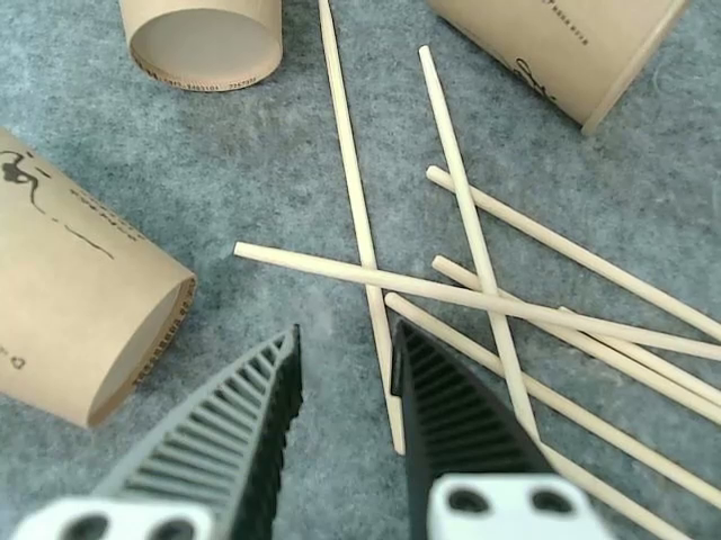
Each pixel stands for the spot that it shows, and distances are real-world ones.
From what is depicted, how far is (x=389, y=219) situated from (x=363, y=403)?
0.070 meters

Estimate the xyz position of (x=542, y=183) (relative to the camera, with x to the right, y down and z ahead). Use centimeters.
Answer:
(7.4, -3.6, 20.4)

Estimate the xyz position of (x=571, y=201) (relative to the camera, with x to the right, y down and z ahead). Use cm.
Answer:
(8.5, -2.8, 20.2)

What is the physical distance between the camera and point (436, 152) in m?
0.206

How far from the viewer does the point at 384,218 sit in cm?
19.7

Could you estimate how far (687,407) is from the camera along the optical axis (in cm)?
17.7

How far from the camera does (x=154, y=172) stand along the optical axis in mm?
200

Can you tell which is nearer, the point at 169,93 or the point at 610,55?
the point at 610,55

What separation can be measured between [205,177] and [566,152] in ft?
0.478

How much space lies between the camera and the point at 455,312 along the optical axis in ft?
0.610

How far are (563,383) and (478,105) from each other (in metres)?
0.116

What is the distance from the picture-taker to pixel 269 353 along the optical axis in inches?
4.68

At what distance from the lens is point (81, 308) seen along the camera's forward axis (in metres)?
0.128

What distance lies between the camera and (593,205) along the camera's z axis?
0.664 feet

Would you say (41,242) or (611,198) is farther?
(611,198)

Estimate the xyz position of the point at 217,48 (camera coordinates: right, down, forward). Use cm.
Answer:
(-5.0, -8.0, 18.3)

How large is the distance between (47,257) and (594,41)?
17.2cm

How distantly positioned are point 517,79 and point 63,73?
191 millimetres

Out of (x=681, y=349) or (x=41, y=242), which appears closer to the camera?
(x=41, y=242)

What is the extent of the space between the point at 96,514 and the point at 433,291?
13.1cm

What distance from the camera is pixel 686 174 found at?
0.208 m
